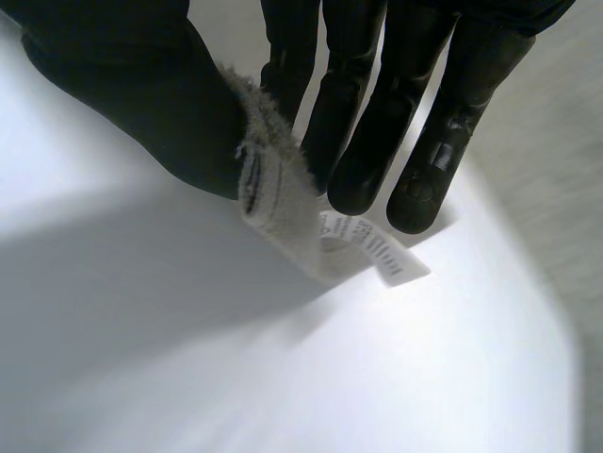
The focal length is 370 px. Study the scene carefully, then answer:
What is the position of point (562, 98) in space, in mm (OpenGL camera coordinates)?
(370, 174, -513)

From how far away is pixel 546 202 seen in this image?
0.557m

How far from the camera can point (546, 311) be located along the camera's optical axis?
0.591 m

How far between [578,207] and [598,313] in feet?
0.549

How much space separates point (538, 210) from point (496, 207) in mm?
59

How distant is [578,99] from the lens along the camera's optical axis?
0.504 m

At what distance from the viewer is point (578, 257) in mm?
552

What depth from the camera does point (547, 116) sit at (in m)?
0.528

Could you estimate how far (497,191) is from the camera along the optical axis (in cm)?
59.2

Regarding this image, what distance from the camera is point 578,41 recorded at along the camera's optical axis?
0.489 metres

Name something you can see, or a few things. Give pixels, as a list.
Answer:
- white care label [378, 249]

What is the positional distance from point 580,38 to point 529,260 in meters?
0.322

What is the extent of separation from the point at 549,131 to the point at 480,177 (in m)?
0.112

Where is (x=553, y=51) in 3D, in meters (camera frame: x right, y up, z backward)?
(0.352, 0.237, -0.506)

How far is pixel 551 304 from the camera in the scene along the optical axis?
58.9 cm
